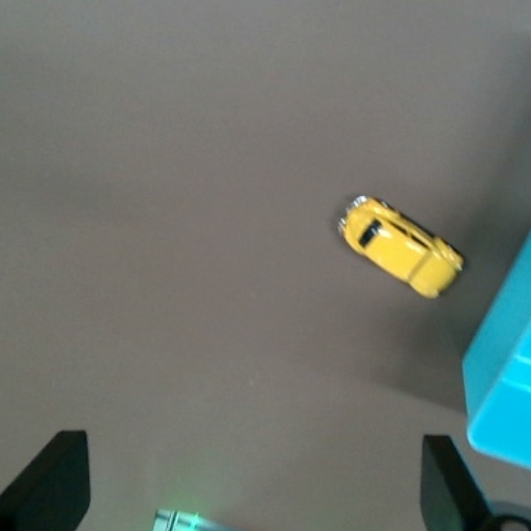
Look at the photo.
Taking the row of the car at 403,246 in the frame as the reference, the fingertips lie below it.
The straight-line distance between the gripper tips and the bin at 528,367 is 42.6cm.
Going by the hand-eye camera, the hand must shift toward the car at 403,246 up.
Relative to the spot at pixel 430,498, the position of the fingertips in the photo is higher.
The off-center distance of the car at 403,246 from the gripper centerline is 9.9cm right.
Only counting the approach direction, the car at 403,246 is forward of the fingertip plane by 30.0cm.
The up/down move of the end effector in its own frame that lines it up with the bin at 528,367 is 10.0cm down.
